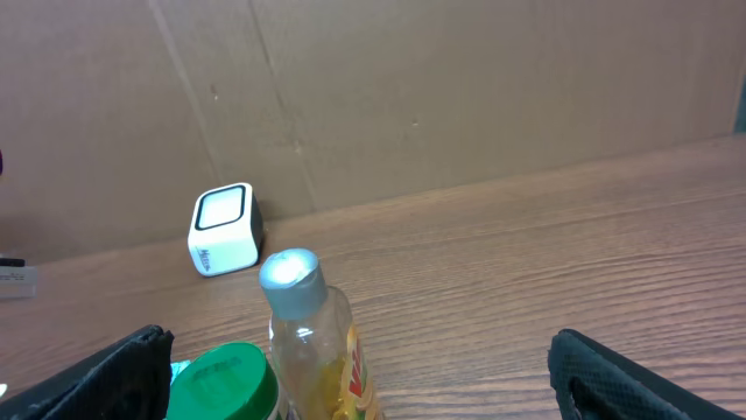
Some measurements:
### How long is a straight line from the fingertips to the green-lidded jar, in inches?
7.2 inches

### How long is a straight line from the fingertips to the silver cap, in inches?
3.8 inches

